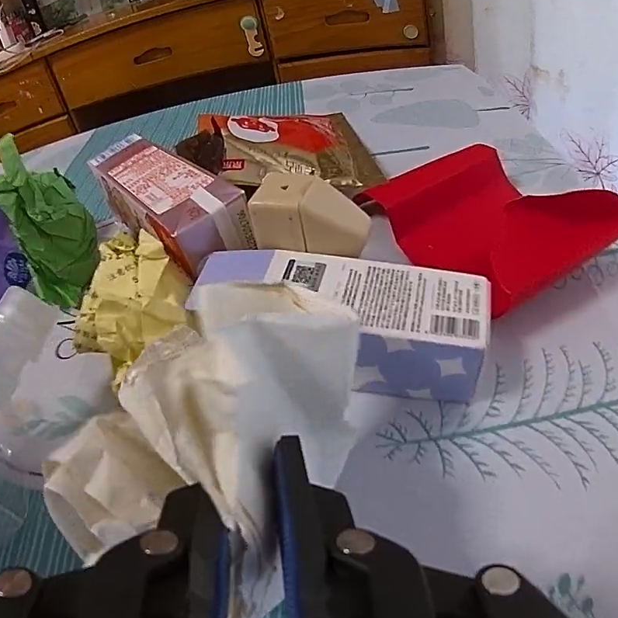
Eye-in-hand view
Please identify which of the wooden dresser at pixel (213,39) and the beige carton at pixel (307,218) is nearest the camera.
The beige carton
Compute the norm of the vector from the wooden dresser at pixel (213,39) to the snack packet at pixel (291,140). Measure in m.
Approx. 0.760 metres
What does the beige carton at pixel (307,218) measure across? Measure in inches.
Approx. 1.2 inches
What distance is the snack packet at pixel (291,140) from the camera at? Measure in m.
Approx. 0.274 metres
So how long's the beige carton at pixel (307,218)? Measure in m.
Approx. 0.049 metres
